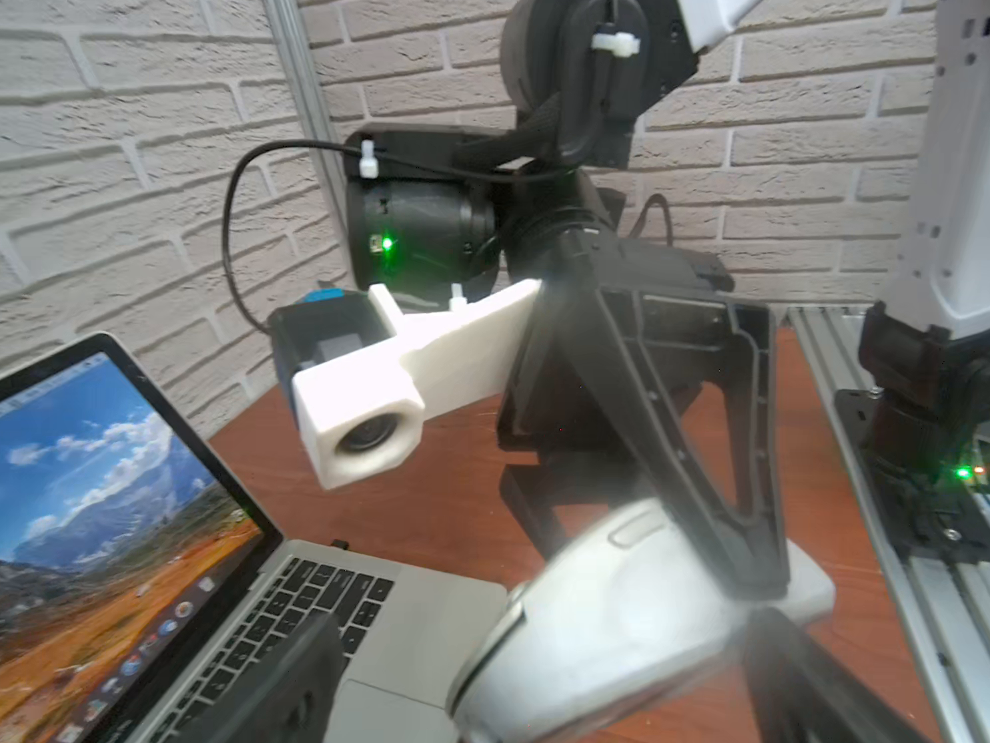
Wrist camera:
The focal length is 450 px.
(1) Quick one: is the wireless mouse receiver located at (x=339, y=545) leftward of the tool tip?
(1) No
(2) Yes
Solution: 2
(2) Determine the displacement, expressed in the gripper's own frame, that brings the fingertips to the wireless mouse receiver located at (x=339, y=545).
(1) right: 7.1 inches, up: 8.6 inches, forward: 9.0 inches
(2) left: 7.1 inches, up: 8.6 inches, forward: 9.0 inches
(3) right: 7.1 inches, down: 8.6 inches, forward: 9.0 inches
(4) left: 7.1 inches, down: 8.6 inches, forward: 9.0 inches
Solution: 4
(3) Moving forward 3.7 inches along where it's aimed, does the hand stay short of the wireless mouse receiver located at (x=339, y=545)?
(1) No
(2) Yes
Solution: 2
